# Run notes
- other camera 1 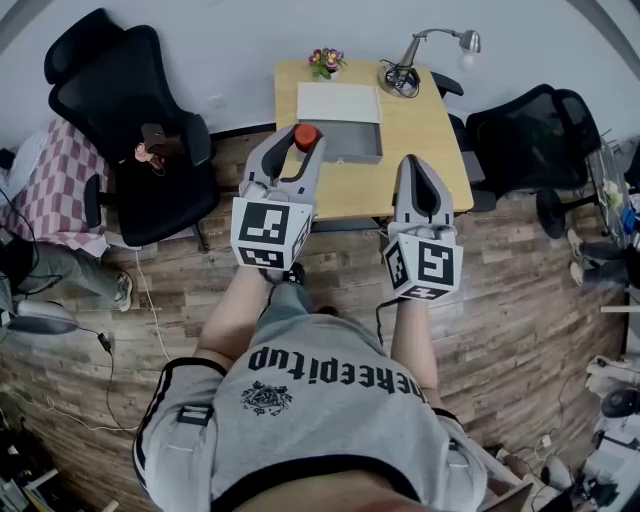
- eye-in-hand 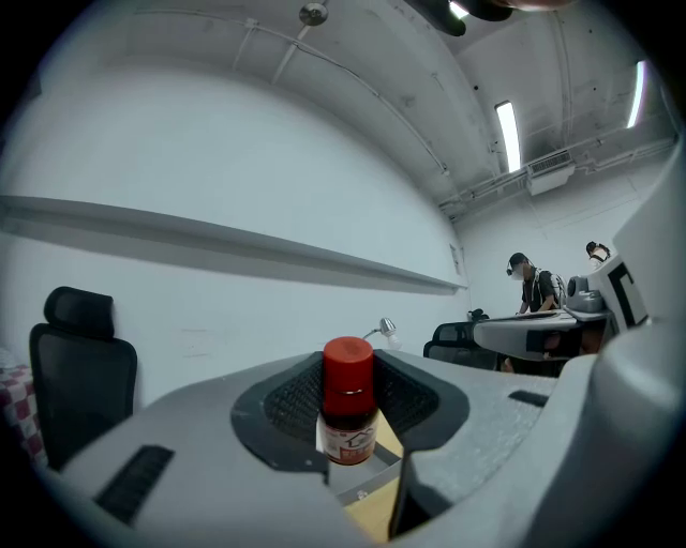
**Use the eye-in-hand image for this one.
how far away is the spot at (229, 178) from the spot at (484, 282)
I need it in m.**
4.24 meters.

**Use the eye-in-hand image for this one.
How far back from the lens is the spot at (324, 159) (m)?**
1.06 meters.

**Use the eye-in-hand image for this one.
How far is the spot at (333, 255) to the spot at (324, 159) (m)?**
0.75 meters.

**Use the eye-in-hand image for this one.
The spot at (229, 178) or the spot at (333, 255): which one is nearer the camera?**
The spot at (229, 178).

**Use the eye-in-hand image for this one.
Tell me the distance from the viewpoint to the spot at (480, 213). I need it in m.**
3.02 meters.

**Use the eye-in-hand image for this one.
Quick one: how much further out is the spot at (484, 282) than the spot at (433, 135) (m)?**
1.11 meters.

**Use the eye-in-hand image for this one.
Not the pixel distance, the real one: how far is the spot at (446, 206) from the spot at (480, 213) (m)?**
1.09 meters.

